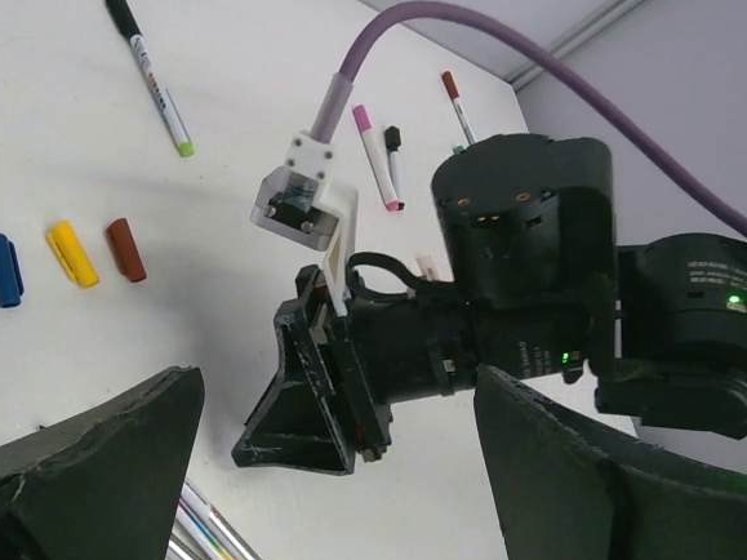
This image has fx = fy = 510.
1. I'm aiming for the pink marker at pixel (376, 154): left or right from here?
right
2. What's the approach-axis offset to the pink marker at pixel (376, 154) from the fingertips?
39.3 centimetres
